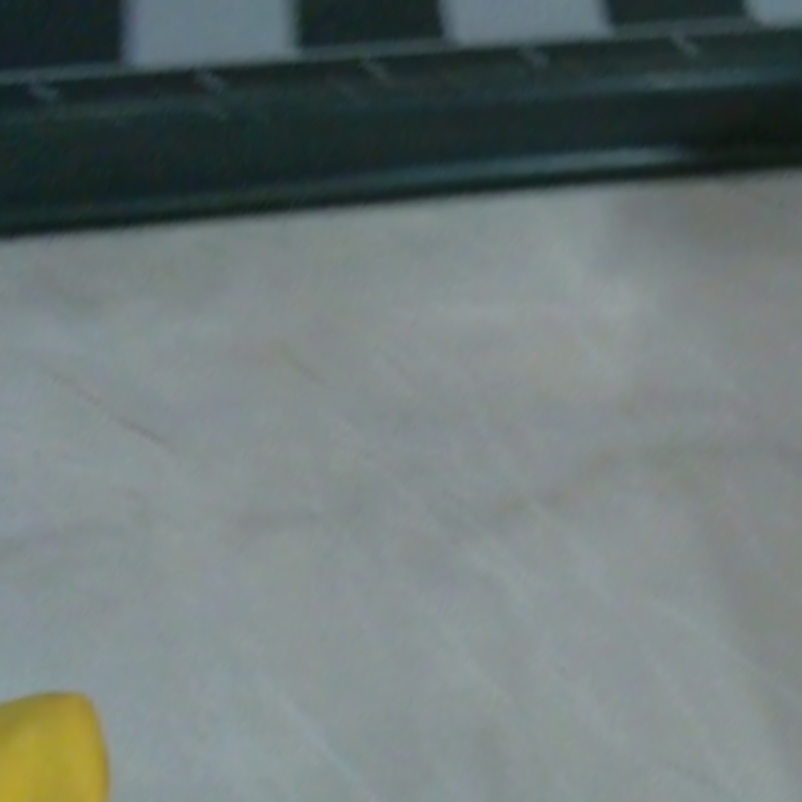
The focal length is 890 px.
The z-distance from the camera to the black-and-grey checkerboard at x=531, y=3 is 23.3 centimetres.
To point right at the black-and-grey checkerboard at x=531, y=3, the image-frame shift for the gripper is up.
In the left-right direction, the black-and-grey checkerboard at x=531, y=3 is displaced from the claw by 0.9 centimetres to the right.
